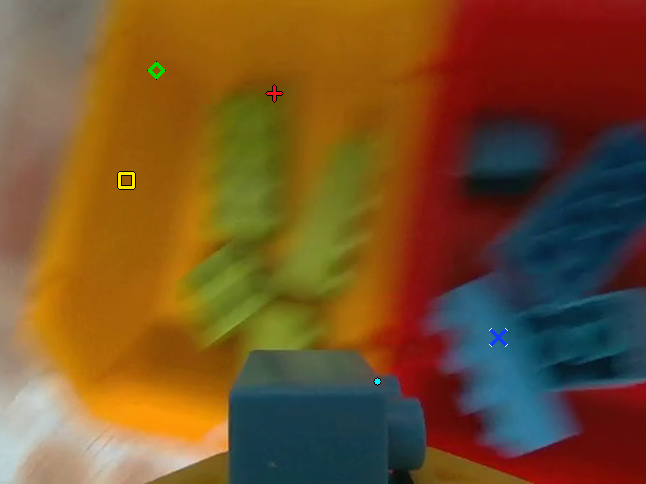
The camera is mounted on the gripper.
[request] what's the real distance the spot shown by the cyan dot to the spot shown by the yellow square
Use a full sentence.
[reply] The actual distance between the spot shown by the cyan dot and the spot shown by the yellow square is close to 164 millimeters.
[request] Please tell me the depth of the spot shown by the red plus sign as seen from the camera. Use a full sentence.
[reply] In this image, the depth of the spot shown by the red plus sign is roughly 249 millimeters.
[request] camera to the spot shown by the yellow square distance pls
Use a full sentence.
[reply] The estimated depth of the spot shown by the yellow square from the camera is 207 millimeters.
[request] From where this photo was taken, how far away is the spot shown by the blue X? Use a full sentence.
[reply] The photo places the spot shown by the blue X at a depth of 201 millimeters.
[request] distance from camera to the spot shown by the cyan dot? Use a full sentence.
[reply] Seen from the camera, the spot shown by the cyan dot lies at a depth of 70 millimeters.
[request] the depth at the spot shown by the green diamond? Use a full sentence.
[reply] The spot shown by the green diamond has a depth from the camera of 213 millimeters.
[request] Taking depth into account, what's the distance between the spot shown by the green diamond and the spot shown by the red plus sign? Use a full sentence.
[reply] The spot shown by the red plus sign lies at a distance from the spot shown by the green diamond of about 56 millimeters.
